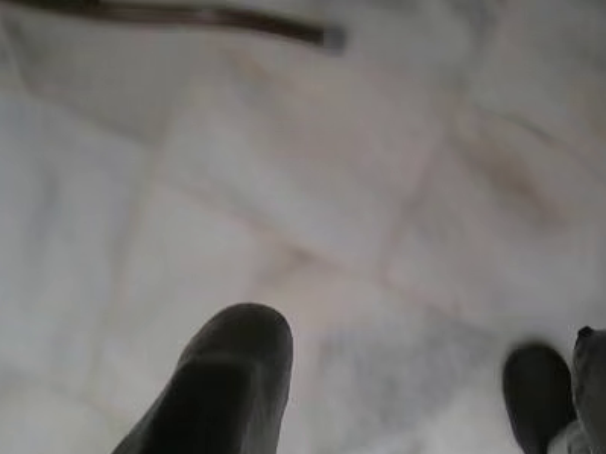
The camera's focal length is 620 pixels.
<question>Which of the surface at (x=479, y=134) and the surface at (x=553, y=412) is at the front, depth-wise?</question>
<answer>surface at (x=553, y=412)</answer>
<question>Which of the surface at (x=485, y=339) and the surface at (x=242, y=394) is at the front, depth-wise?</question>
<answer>surface at (x=242, y=394)</answer>
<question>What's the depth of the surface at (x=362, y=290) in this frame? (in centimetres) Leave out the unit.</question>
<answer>63.2</answer>
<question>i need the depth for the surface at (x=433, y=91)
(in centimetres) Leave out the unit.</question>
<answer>62.8</answer>
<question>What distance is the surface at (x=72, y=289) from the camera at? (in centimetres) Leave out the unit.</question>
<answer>71.0</answer>
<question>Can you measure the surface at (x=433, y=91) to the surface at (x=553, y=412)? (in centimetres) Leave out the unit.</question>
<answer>33.1</answer>
